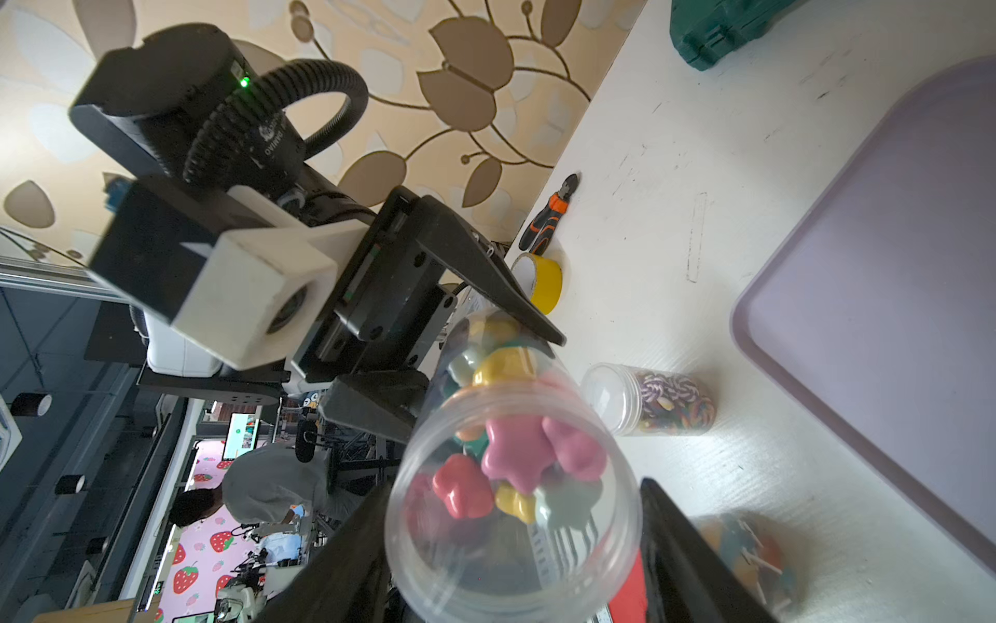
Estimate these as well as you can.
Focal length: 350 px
Quick one: the lid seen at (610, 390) relative to the gripper fingertips, in cm, axes x right, y down, z forward?

(8.1, 1.2, 17.7)

